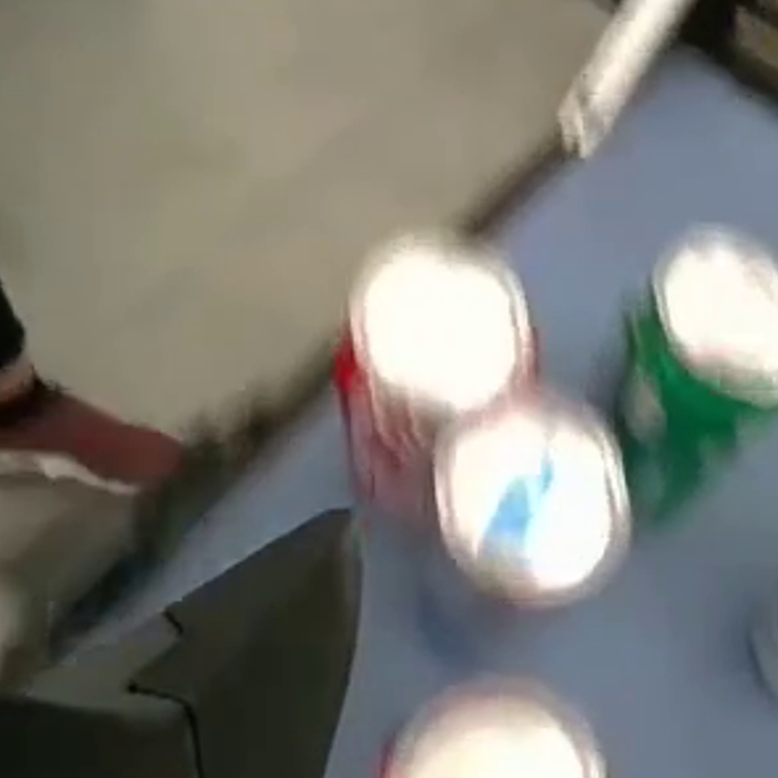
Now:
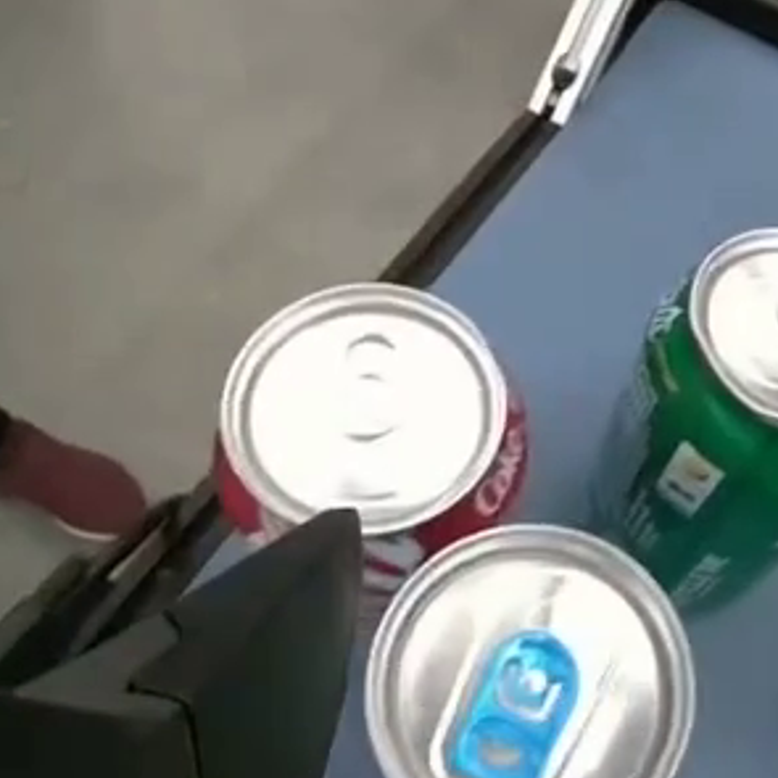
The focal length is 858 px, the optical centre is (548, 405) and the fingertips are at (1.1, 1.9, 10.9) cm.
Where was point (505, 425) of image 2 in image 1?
[528, 348]
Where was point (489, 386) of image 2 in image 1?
[518, 319]
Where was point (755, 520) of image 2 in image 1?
[686, 445]
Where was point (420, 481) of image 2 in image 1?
[471, 375]
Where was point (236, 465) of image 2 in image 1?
[357, 346]
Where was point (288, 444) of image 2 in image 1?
[390, 343]
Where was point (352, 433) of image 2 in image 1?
[429, 340]
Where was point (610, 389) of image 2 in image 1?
[595, 339]
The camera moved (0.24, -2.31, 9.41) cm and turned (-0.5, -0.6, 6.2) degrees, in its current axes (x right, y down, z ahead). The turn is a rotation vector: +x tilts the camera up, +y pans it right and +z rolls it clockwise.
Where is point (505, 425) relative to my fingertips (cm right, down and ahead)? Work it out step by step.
In image 1: (528, 348)
Lens distortion: small
Without the rotation = (528, 348) rotated by (0.5, 0.6, -6.2) degrees = (531, 343)
Disparity in y = 343 - 425 = -82 px
Pixels from centre = 343 - 405 = -62 px
Depth = (focal length · move down - pixels from centre · move ahead) / disparity = (858 · (-2.31) - (-62) · 9.41) / (-82) = (-1981.98 - (-583.42)) / (-82) = -1398.56 / (-82) = 17.1 cm
Right of the camera = (x - centre x) · depth / focal length = (505 - 548) · 17.1 / 858 = -0.9 cm
Down from the camera = (y - centre y) · depth / focal length = (425 - 405) · 17.1 / 858 = 0.4 cm
From the fingertips = (right, down, depth) - fingertips = (-0.9, 0.4, 17.1) - (1.1, 1.9, 10.9) = (-2.0, -1.5, 6.2) cm
Is that point where the fingertips would close? no
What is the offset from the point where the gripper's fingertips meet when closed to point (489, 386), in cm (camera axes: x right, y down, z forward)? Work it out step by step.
In image 1: (518, 319)
Lens distortion: small
Without the rotation = (518, 319) rotated by (0.5, 0.6, -6.2) degrees = (517, 315)
Disparity in y = 315 - 386 = -71 px
Pixels from centre = 315 - 405 = -90 px
Depth = (focal length · move down - pixels from centre · move ahead) / disparity = (858 · (-2.31) - (-90) · 9.41) / (-71) = (-1981.98 - (-846.9)) / (-71) = -1135.08 / (-71) = 16.0 cm
Right of the camera = (x - centre x) · depth / focal length = (489 - 548) · 16.0 / 858 = -1.1 cm
Down from the camera = (y - centre y) · depth / focal length = (386 - 405) · 16.0 / 858 = -0.4 cm
From the fingertips = (right, down, depth) - fingertips = (-1.1, -0.4, 16.0) - (1.1, 1.9, 10.9) = (-2.2, -2.3, 5.1) cm
Is that point where the fingertips would close? no
